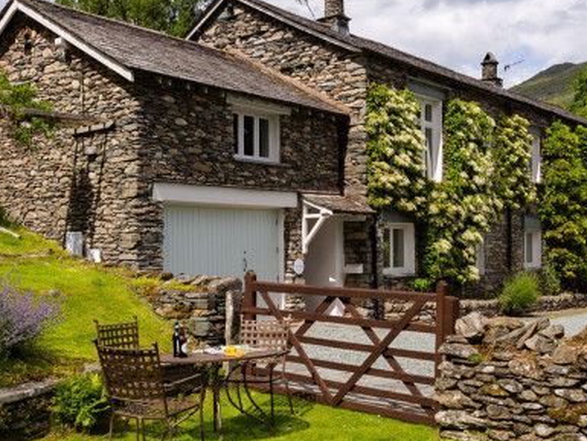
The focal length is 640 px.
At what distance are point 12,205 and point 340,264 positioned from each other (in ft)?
26.1

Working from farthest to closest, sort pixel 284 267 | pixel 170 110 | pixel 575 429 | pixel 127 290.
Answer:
pixel 284 267
pixel 170 110
pixel 127 290
pixel 575 429

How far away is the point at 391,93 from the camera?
53.0ft

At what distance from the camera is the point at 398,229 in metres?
17.3

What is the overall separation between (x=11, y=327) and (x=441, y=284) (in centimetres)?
469

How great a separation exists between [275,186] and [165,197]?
299cm

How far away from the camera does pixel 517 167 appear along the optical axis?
66.8 ft

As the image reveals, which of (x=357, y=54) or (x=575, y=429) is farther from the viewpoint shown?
(x=357, y=54)

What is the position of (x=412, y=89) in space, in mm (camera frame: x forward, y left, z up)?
(17251, -3228, 3554)

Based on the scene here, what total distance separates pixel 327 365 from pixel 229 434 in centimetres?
165

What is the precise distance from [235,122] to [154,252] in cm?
362

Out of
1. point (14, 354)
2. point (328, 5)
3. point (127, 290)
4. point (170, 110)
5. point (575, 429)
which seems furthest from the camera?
point (328, 5)

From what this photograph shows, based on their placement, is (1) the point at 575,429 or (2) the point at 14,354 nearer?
(1) the point at 575,429

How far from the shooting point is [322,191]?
15.8 meters

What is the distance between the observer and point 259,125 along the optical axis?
48.7 feet

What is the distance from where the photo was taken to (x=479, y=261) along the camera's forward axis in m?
19.4

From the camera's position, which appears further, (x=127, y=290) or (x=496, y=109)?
(x=496, y=109)

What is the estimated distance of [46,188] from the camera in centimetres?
1432

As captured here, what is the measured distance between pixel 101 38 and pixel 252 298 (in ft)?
24.2

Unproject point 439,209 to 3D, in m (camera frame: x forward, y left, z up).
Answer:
(17.01, -3.92, 0.29)

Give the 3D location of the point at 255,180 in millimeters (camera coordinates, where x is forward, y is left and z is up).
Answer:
(14245, 843, 882)

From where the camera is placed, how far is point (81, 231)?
13.4 meters

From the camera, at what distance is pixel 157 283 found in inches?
429
